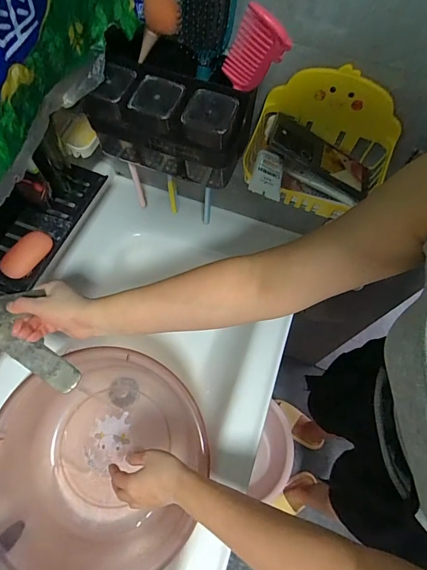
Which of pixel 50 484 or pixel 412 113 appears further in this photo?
pixel 50 484

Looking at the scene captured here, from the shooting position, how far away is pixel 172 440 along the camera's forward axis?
2.149 feet

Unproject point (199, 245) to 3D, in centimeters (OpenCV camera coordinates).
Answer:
(-3.1, -8.6, 74.5)

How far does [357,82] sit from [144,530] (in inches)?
29.03

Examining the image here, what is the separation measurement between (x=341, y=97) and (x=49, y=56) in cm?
35.6

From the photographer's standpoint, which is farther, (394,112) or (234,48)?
(394,112)

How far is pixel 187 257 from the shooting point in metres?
0.744

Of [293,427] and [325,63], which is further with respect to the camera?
[293,427]

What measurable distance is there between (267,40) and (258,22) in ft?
0.069

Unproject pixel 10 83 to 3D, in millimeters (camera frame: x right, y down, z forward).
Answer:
(-192, -191, 316)

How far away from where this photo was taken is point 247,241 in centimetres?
74.3

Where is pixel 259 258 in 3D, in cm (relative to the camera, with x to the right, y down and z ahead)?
(5.3, -3.2, 40.4)

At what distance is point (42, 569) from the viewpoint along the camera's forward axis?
1.666 feet

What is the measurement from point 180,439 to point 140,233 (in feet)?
1.377

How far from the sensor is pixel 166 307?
1.383ft

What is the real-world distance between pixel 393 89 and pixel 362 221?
23.0 centimetres

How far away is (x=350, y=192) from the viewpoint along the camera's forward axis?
48.1 cm

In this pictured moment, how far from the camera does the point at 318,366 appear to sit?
1.381m

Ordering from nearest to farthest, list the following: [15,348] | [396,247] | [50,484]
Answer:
[396,247] < [15,348] < [50,484]

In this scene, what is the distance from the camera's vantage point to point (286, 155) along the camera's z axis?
464mm

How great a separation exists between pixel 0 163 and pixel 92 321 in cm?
20.1

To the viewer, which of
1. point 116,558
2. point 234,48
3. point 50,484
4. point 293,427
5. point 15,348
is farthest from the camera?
point 293,427

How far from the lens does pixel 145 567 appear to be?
1.662ft
